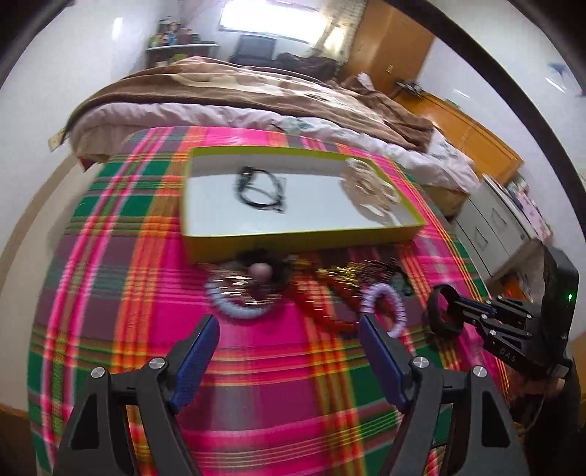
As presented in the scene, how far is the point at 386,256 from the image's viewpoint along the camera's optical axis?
0.810ft

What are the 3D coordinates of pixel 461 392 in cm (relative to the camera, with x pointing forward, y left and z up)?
(5.5, -6.5, -5.2)

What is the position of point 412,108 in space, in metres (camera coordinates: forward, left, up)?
(1.518, -1.132, 1.371)

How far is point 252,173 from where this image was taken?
9.83 inches

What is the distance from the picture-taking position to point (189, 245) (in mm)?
156

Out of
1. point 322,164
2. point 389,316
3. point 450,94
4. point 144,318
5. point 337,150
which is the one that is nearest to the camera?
point 144,318

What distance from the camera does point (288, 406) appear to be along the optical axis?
0.13 metres

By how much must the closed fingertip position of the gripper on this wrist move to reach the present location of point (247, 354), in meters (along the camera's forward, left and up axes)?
(0.014, 0.030, -0.033)

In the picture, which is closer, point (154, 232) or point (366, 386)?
point (366, 386)

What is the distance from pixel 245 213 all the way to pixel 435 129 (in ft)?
5.11

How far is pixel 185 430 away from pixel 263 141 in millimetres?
395

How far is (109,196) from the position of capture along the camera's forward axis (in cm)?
19.3

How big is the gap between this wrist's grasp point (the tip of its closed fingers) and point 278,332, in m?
0.04

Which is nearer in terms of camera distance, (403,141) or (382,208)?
(382,208)

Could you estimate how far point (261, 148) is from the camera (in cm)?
26.6

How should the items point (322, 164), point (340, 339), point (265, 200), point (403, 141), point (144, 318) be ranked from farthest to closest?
point (403, 141) > point (322, 164) > point (265, 200) > point (340, 339) > point (144, 318)

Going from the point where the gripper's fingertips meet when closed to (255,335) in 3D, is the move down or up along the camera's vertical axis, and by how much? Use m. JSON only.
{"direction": "down", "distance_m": 0.023}

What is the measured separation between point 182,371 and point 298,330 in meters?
0.11

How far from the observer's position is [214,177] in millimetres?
250

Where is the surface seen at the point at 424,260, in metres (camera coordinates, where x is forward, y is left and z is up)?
(0.263, -0.178, -0.006)

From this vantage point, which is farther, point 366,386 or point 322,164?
point 322,164

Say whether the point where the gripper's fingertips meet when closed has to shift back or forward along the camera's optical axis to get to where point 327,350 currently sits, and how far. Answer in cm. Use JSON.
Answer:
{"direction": "forward", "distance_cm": 3.0}

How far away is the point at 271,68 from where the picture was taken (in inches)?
54.15

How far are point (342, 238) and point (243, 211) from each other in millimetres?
103

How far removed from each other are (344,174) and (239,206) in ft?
0.53

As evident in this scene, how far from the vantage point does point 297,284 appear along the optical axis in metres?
0.19

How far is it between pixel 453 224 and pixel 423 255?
0.98 meters
